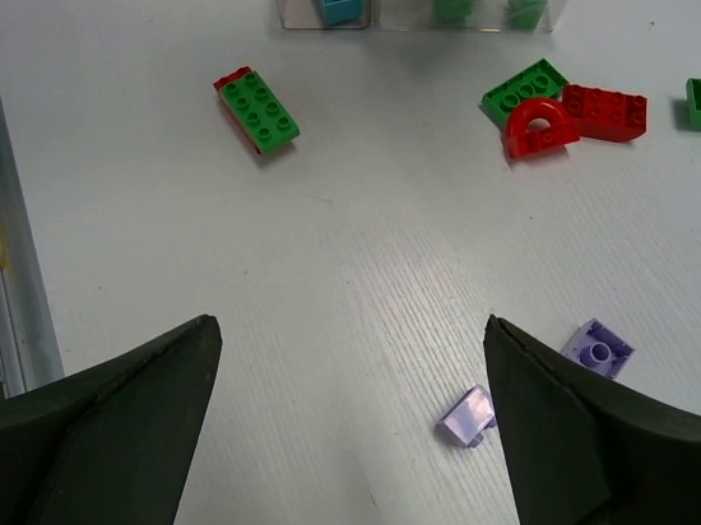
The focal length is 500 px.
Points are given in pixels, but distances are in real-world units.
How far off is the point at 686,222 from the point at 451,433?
23.8 cm

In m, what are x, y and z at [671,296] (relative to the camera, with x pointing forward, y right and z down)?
(0.335, 0.223, 0.024)

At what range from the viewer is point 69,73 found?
1.396 ft

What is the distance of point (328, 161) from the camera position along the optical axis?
15.14 inches

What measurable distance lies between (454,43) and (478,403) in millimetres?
299

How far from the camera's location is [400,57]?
418mm

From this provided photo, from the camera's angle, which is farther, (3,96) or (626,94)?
(3,96)

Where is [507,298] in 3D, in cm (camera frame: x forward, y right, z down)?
(34.0, 10.9, 2.5)

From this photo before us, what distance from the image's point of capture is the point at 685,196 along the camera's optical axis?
362 mm

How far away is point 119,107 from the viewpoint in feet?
1.35

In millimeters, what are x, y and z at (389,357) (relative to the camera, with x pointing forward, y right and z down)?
(329, 26, 63)

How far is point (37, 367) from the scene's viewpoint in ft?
1.11

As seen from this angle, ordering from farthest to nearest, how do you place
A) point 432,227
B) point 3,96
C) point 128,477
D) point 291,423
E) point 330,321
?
1. point 3,96
2. point 432,227
3. point 330,321
4. point 291,423
5. point 128,477

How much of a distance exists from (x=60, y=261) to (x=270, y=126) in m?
0.18

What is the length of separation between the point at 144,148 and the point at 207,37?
0.382ft

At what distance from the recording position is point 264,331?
339 millimetres

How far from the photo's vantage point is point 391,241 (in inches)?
14.11

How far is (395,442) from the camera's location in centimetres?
30.9

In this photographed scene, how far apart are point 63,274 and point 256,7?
10.86 inches

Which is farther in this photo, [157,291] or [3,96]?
[3,96]

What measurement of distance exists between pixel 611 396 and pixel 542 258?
28.0 cm

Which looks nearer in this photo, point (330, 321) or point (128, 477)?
point (128, 477)

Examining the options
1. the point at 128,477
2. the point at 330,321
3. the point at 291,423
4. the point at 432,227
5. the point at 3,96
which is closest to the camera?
the point at 128,477
